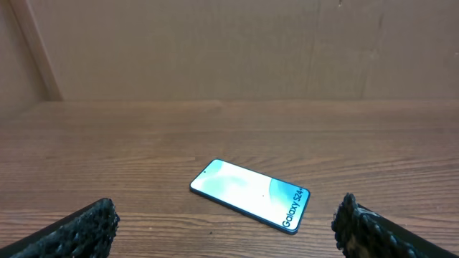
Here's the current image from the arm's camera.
<question>how far do the fingers have to go forward to get to the phone at pixel x=251, y=195
(A) 0.173m (B) 0.256m</question>
<answer>A</answer>
<question>does the tool need to go right to center on the phone at pixel x=251, y=195
(A) No (B) Yes</question>
<answer>B</answer>
